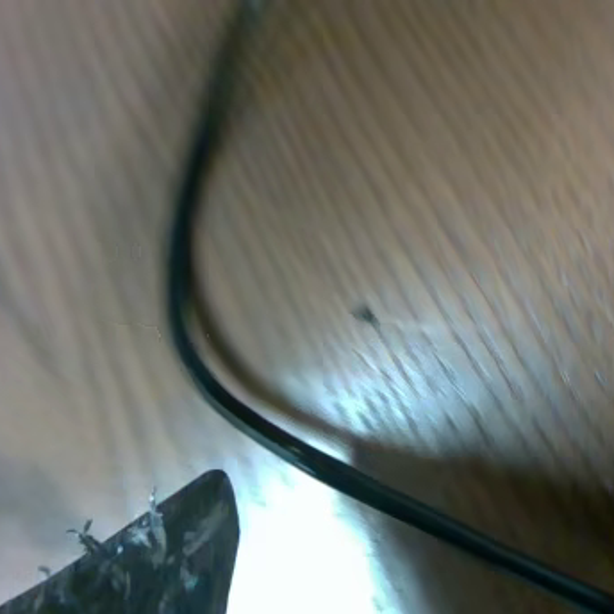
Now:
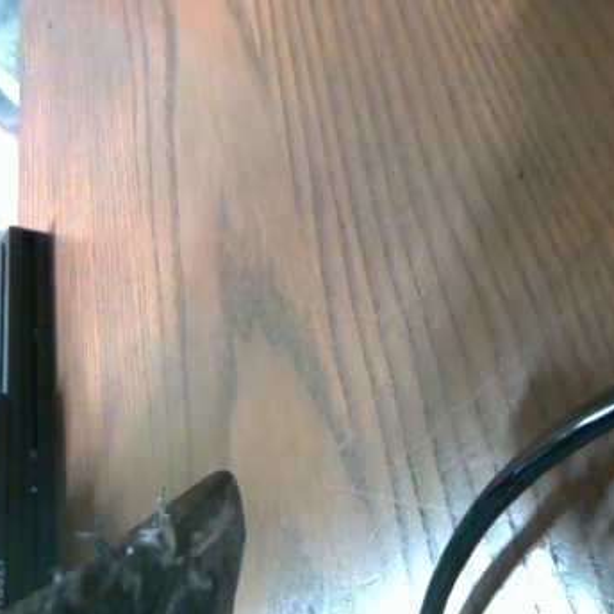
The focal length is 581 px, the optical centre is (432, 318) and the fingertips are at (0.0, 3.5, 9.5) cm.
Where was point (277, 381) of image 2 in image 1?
out of view
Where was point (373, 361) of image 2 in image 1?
[56, 241]
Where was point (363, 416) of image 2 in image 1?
[46, 293]
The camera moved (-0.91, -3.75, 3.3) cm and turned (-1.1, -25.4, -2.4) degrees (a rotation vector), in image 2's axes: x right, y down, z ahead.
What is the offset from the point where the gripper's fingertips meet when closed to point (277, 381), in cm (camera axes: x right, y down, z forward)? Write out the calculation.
In image 1: out of view, so can't triangulate
Depth by eye ≈ 17.4 cm
Right of the camera = (x − centre x) × depth / focal length = (277 − 432) × 17.4 / 581 = -4.6 cm
Down from the camera = (y − centre y) × depth / focal length = (381 − 318) × 17.4 / 581 = 1.9 cm
Offset = (right, down, depth) − fingertips = (-4.6, 1.9, 17.4) − (0.0, 3.5, 9.5) = (-4.6, -1.6, 7.9) cm
Would closing now pinch that exact spot? no
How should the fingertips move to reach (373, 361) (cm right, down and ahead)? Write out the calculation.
In image 1: (56, 241)
Lens distortion: small
Without the rotation = (56, 241) rotated by (1.1, 25.4, 2.4) degrees = (358, 234)
Disparity in y = 234 − 361 = -127 px
Pixels from centre = 234 − 318 = -84 px
Depth = (focal length × move down − pixels from centre × move ahead) / disparity = (581 × (-3.75) − (-84) × 3.3) / (-127) = (-2178.75 − (-277.2)) / (-127) = -1901.55 / (-127) = 15.0 cm
Right of the camera = (x − centre x) × depth / focal length = (373 − 432) × 15.0 / 581 = -1.5 cm
Down from the camera = (y − centre y) × depth / focal length = (361 − 318) × 15.0 / 581 = 1.1 cm
Offset = (right, down, depth) − fingertips = (-1.5, 1.1, 15.0) − (0.0, 3.5, 9.5) = (-1.5, -2.4, 5.5) cm
Would closing now pinch that exact spot? no
